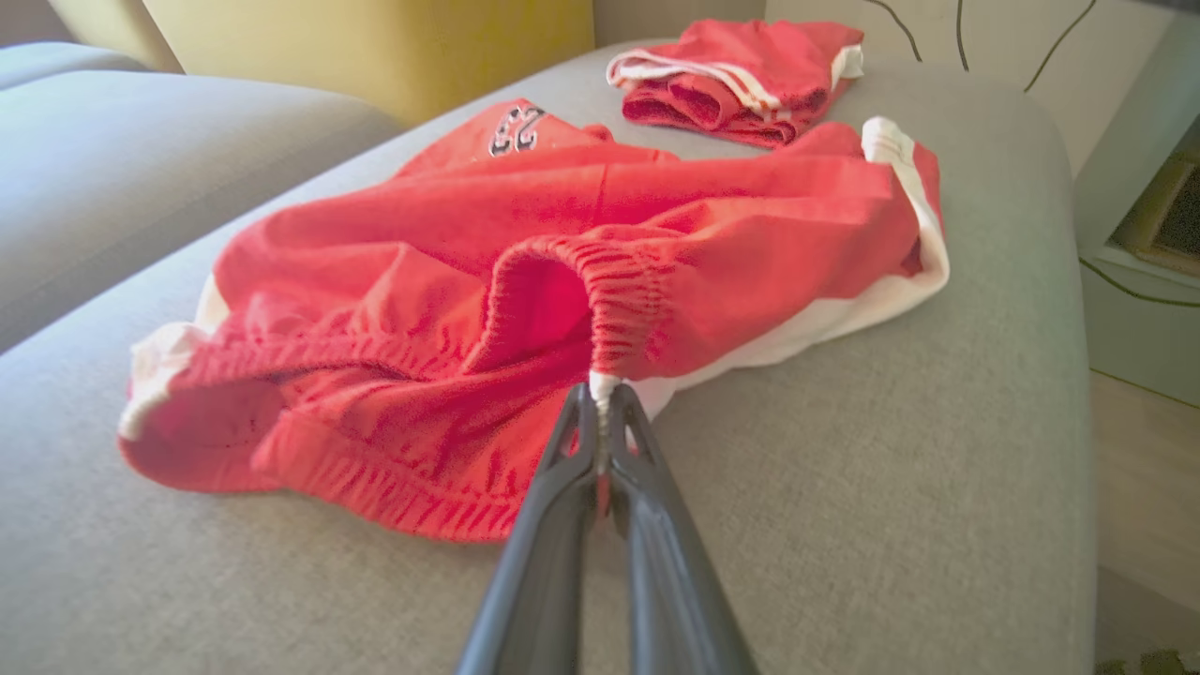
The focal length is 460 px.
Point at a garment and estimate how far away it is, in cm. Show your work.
Pixel: (527, 204)
Endpoints: (165, 484), (896, 128)
Apparent size = √((896 - 165)² + (484 - 128)²) = 813 px
True size ≈ 31.9 cm
Distance from the camera = focal length × true size / apparent size = 460 × 31.9 / 813 = 18.0 cm
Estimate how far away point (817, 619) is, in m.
0.118
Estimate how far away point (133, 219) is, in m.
0.398
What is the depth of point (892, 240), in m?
0.174
